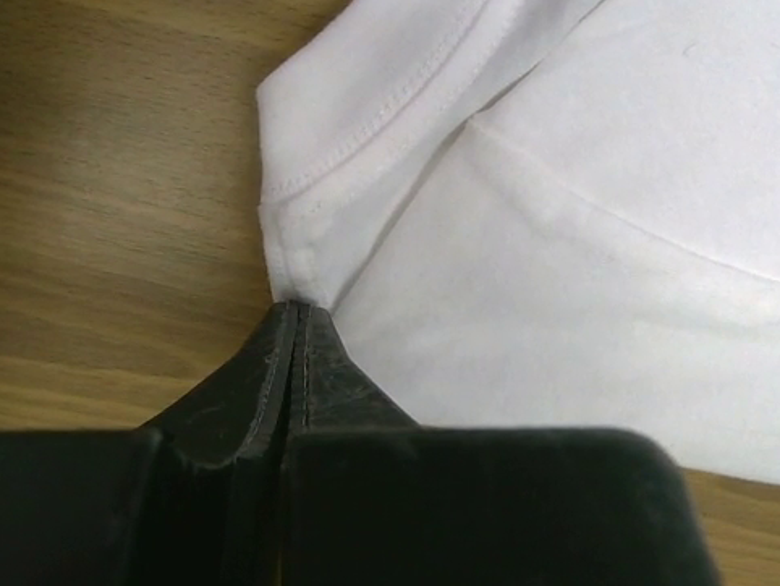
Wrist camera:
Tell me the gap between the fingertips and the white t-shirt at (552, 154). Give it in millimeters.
67
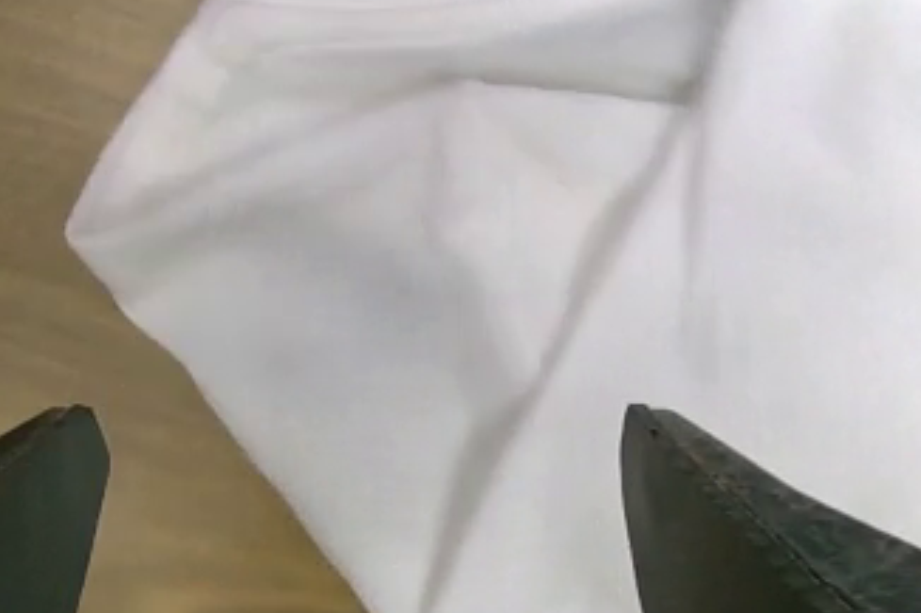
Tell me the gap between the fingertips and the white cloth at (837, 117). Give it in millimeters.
116
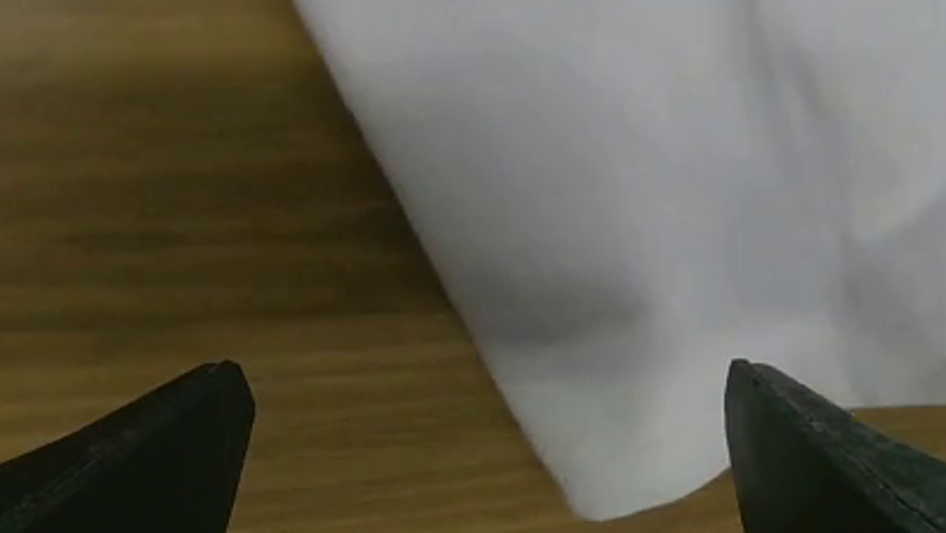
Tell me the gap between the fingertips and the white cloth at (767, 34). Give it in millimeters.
72
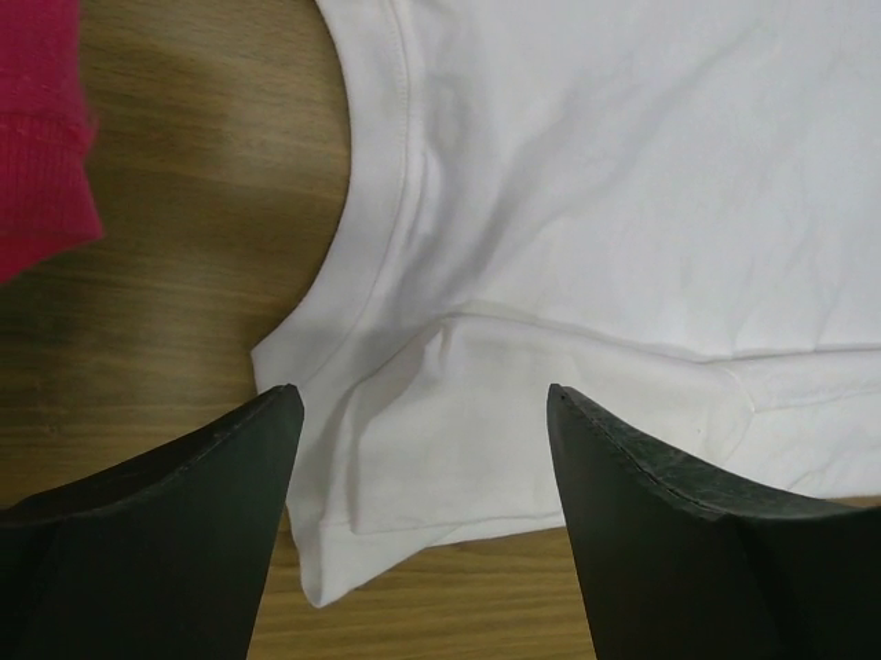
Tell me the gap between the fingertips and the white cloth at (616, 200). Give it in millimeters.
139
